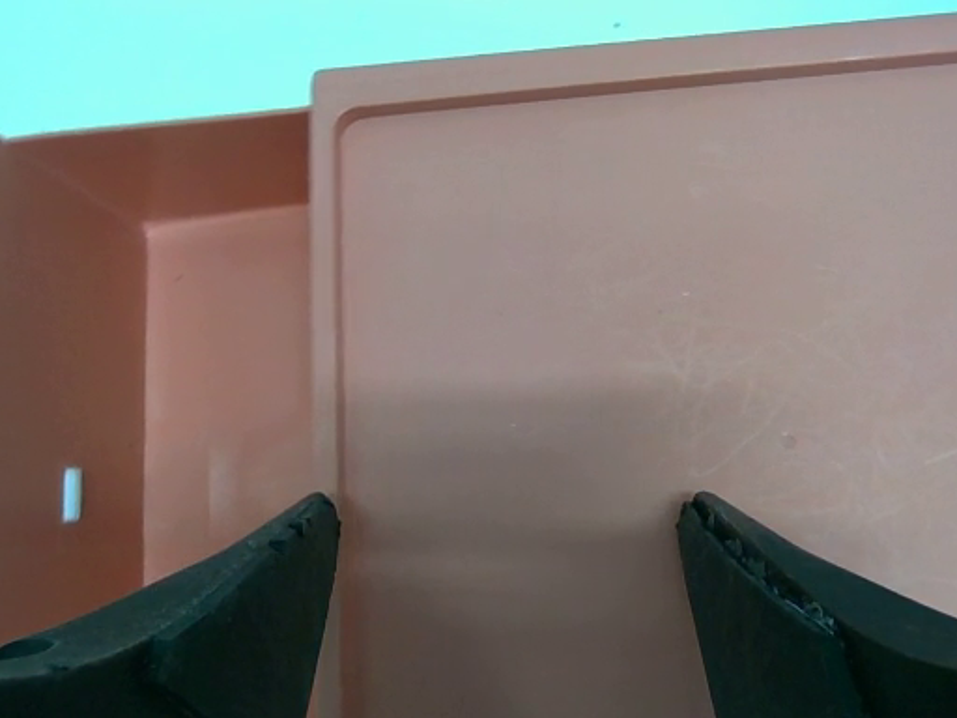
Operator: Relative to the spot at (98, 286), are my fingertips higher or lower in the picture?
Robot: Lower.
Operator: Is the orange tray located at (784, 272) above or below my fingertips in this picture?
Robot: Above.
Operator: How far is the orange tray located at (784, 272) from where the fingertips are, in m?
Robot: 0.075 meters.
